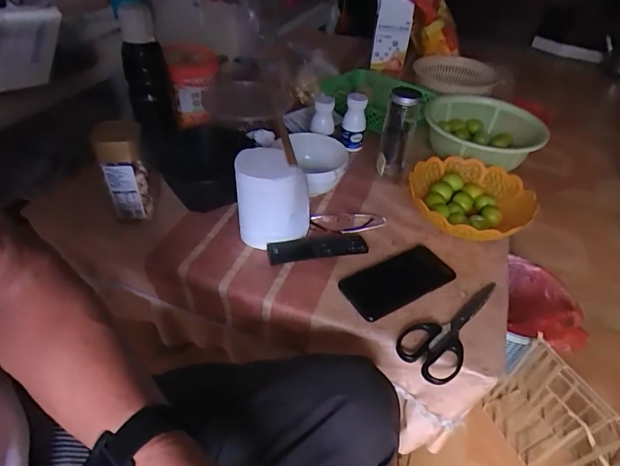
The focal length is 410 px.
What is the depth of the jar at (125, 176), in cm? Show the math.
Edge pixels: (112, 120), (130, 219)
True span across the view ≈ 14.9 cm
Apparent span = √((130 - 112)² + (219 - 120)²) = 101 px
Depth = focal length · true span / apparent span = 410 · 14.9 / 101 = 60.5 cm
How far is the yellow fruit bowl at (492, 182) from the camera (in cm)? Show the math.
Edge pixels: (408, 177), (532, 220)
True span across the view ≈ 22.0 cm
Apparent span = √((532 - 408)² + (220 - 177)²) = 131 px
Depth = focal length · true span / apparent span = 410 · 22.0 / 131 = 68.9 cm
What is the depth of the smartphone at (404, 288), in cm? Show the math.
Edge pixels: (351, 304), (440, 258)
True span across the view ≈ 14.1 cm
Apparent span = √((440 - 351)² + (304 - 258)²) = 100 px
Depth = focal length · true span / apparent span = 410 · 14.1 / 100 = 57.8 cm
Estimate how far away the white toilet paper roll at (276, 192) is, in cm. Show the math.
Edge pixels: (264, 147), (264, 250)
True span across the view ≈ 14.9 cm
Apparent span = 250 - 147 = 103 px
Depth = focal length · true span / apparent span = 410 · 14.9 / 103 = 59.3 cm
